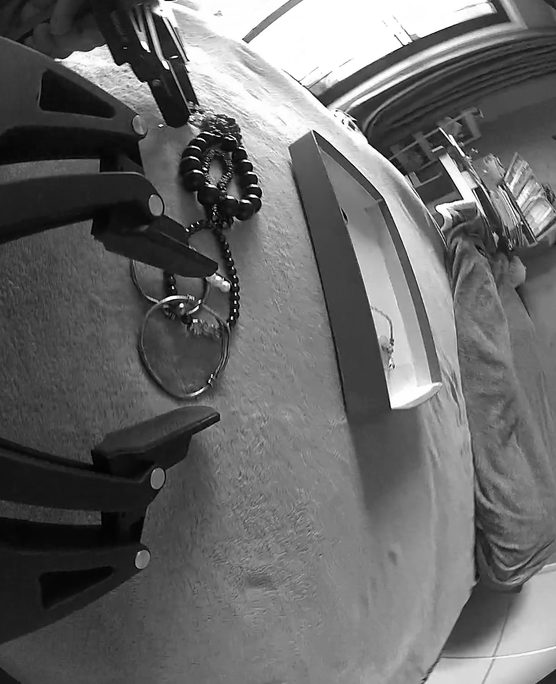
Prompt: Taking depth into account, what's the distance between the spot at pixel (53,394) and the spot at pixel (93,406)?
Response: about 0.02 m

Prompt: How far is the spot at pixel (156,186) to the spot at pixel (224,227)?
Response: about 0.05 m

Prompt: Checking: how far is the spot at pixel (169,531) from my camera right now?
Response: about 0.10 m

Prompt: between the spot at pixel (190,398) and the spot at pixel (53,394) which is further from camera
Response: the spot at pixel (190,398)

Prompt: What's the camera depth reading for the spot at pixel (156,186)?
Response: about 0.14 m

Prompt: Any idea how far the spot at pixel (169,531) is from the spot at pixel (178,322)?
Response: about 0.10 m

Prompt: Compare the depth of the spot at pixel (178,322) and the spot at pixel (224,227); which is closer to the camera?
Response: the spot at pixel (178,322)

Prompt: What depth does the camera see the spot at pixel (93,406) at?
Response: about 0.09 m

